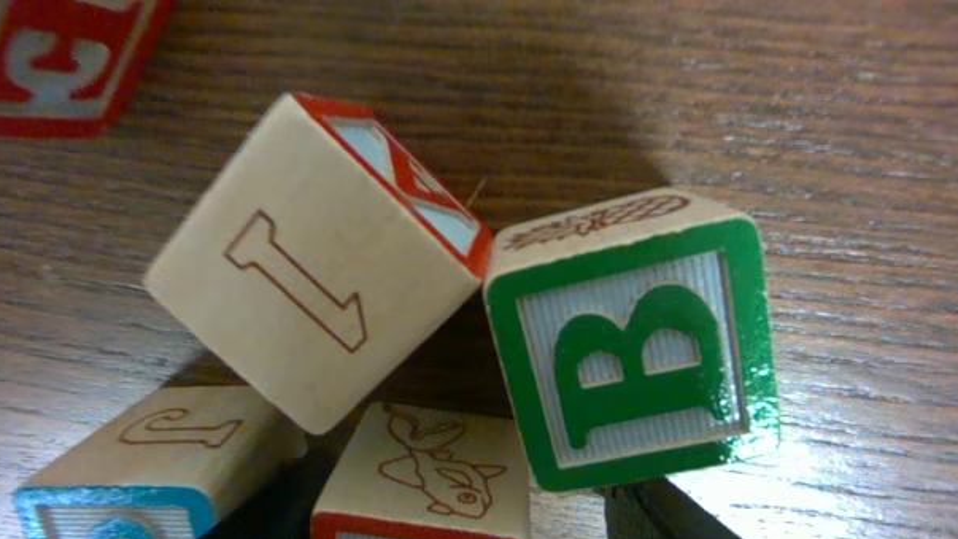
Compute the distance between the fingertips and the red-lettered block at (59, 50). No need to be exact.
about 0.09m
